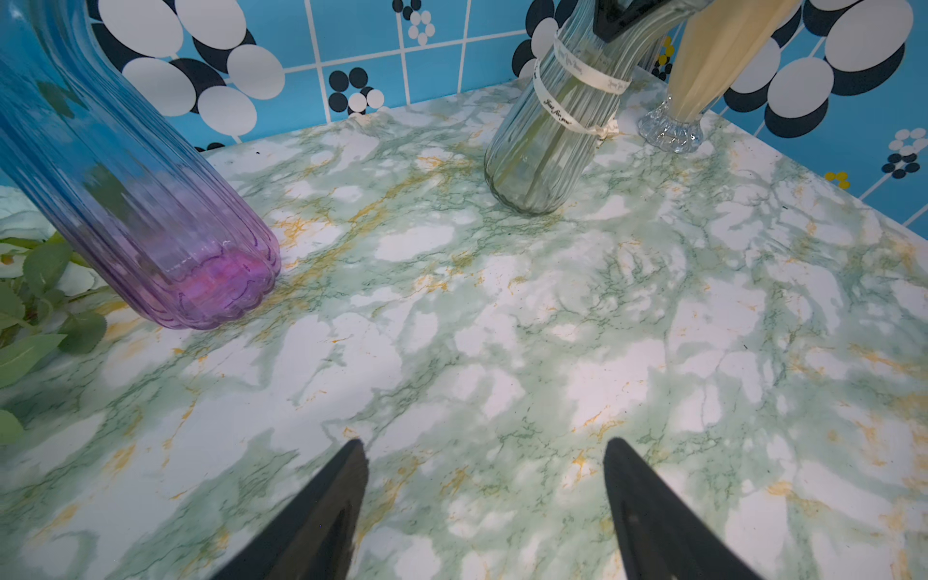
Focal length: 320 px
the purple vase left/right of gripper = left
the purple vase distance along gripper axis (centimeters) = 13.0
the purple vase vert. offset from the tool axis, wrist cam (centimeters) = up 4.4
